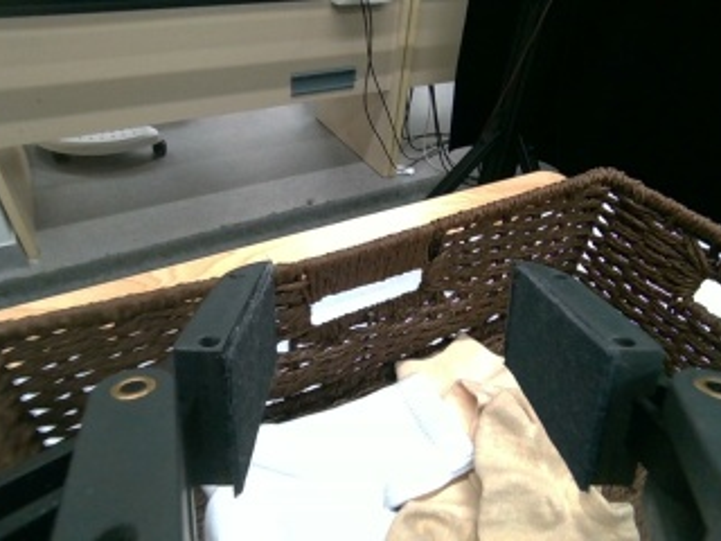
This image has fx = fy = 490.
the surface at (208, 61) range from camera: 1.3m
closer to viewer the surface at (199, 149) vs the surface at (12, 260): the surface at (12, 260)
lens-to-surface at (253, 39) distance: 1.3m
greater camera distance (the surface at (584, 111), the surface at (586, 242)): the surface at (584, 111)
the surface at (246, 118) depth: 2.1m
